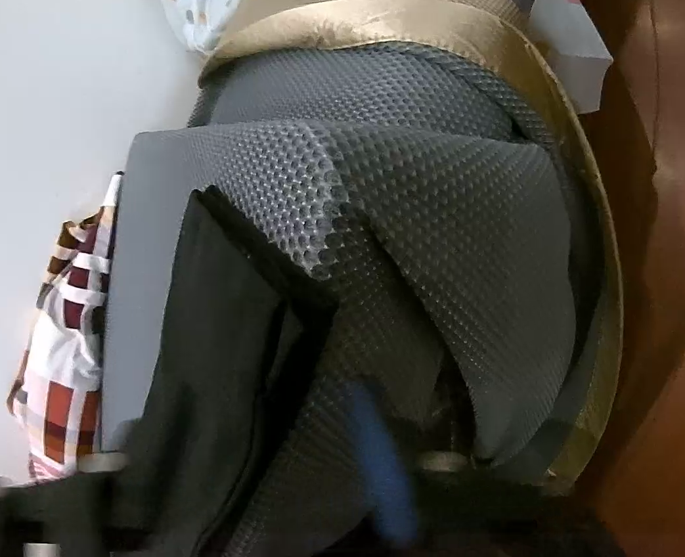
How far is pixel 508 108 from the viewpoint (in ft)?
0.77

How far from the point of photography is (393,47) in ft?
0.76

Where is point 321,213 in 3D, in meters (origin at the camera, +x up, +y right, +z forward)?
(0.022, -0.007, 0.137)

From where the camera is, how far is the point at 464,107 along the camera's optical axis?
0.22 metres

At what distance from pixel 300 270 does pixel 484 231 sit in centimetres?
8.9

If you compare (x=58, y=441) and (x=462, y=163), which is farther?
(x=58, y=441)

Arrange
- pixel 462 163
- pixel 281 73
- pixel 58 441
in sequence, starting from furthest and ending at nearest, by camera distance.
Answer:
pixel 58 441 > pixel 281 73 > pixel 462 163

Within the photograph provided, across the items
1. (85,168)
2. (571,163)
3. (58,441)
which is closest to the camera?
(571,163)

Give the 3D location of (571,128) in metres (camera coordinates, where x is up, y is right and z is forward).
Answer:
(0.108, 0.175, 0.252)

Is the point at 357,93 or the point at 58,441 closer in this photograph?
the point at 357,93

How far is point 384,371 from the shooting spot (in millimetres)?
157

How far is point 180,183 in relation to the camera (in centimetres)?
28.5

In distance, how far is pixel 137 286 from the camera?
1.273 feet

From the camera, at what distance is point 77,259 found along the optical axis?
56.5 cm

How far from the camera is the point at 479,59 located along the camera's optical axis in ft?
0.72

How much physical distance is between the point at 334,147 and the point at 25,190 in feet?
2.37

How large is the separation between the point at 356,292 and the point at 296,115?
0.617ft

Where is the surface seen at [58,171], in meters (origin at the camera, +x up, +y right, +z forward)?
(0.203, -0.513, 0.594)

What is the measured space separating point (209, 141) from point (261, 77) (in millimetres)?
147

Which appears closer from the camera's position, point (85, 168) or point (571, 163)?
point (571, 163)

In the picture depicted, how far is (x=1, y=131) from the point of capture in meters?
0.50

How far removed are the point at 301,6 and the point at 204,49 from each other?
39.2 cm

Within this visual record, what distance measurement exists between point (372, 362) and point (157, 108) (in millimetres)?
724
